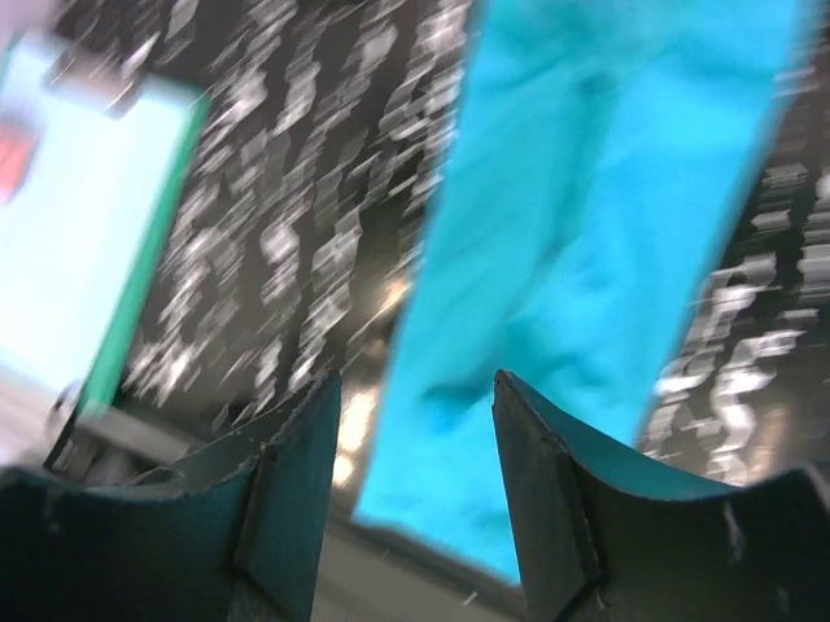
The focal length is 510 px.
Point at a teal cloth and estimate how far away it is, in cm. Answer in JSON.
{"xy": [620, 117], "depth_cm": 38.1}
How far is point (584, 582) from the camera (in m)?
0.068
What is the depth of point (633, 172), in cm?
38.0
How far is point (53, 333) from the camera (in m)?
0.488
